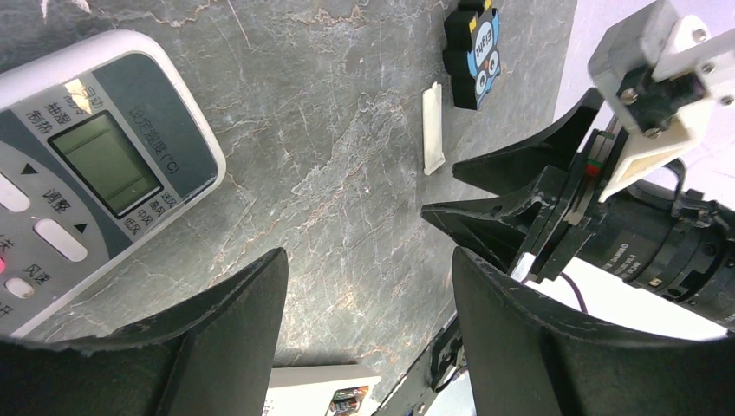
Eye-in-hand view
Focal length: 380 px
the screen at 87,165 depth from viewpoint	97 mm
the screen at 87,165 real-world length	25 mm
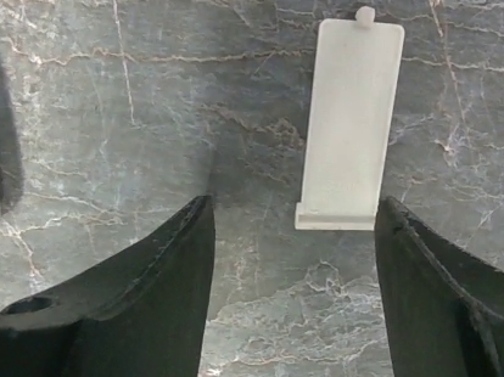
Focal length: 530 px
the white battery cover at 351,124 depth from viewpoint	152 mm
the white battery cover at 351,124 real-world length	67 mm
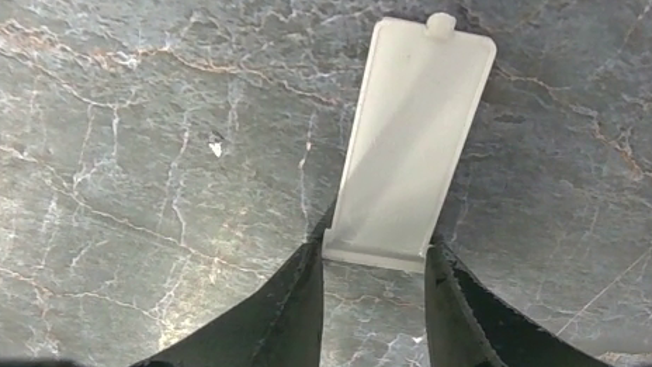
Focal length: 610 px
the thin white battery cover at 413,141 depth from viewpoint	131 mm
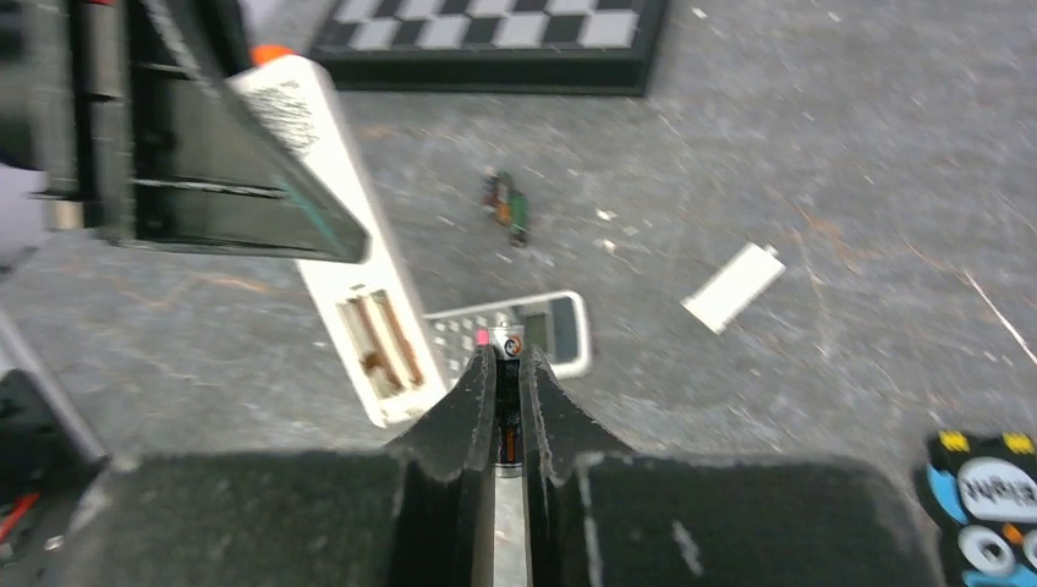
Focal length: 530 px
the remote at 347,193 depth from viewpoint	200 mm
